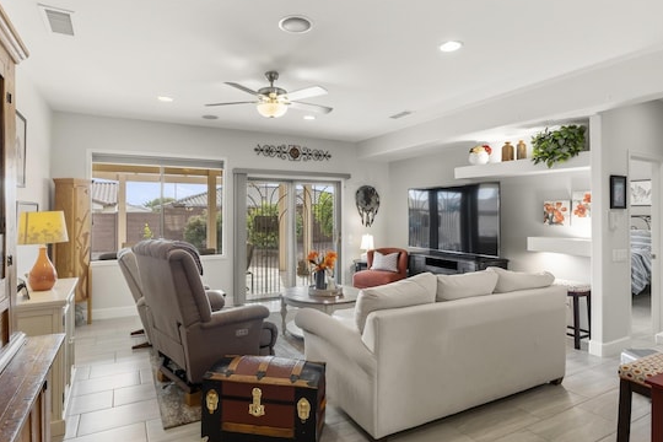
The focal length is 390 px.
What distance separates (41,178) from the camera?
4.26 metres

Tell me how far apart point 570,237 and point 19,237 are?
5490 mm

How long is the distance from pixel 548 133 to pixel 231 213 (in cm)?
441

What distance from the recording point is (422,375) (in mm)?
2436

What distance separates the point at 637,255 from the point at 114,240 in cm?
786

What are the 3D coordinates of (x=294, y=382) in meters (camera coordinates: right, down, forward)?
(-0.22, 0.95, 2.25)

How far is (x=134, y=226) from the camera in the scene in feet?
18.0

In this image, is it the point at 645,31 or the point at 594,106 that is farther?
the point at 594,106

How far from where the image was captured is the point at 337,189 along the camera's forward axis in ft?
23.9

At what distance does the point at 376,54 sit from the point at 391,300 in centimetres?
219

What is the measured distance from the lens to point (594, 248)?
403cm

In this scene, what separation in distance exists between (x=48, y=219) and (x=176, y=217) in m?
3.07

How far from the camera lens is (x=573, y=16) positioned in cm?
281

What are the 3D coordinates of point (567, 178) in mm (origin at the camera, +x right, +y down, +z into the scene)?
(2827, -509, 4841)

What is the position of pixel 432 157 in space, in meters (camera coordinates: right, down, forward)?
(1.71, -1.08, 6.72)

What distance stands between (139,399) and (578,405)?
3.25 m

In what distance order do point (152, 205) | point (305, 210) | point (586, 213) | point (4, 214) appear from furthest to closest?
point (305, 210) → point (152, 205) → point (586, 213) → point (4, 214)

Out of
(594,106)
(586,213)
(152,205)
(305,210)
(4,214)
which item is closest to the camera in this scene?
(4,214)

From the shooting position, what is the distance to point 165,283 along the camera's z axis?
266cm

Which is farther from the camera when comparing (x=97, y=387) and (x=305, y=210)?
(x=305, y=210)

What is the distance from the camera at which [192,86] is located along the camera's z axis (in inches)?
160

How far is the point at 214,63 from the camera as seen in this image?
11.4 feet

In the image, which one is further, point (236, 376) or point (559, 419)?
point (559, 419)
